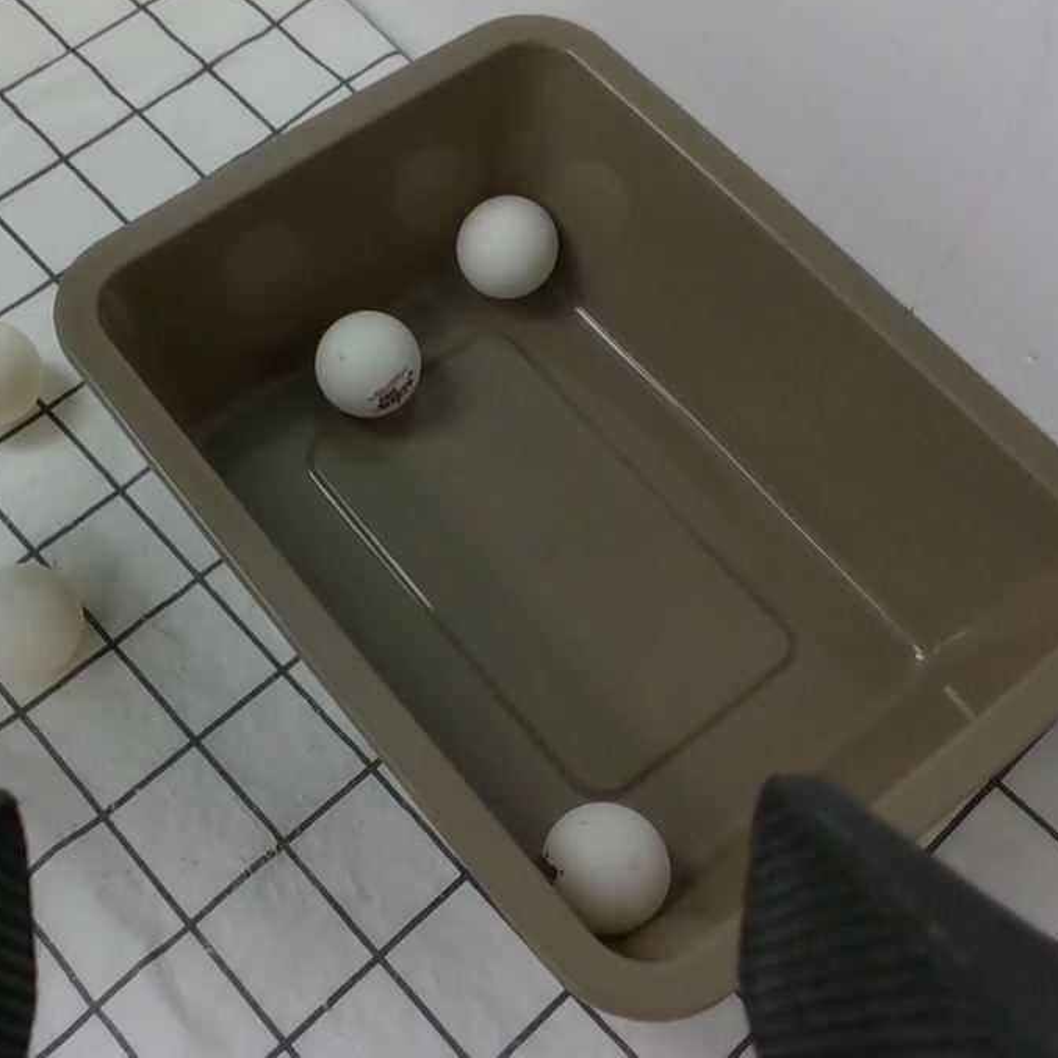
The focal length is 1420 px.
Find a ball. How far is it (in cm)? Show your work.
Position in the image: (506, 249)
Edge pixels: (471, 283), (544, 210)
Size in pixels = sqrt((544 - 471)^2 + (283 - 210)^2) = 103 px
True size ≈ 4.0 cm
Distance = focal length * true size / size in pixels = 1420 * 4.0 / 103 = 55.1 cm
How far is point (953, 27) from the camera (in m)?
0.41
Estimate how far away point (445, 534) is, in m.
0.53
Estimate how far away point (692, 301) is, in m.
0.53
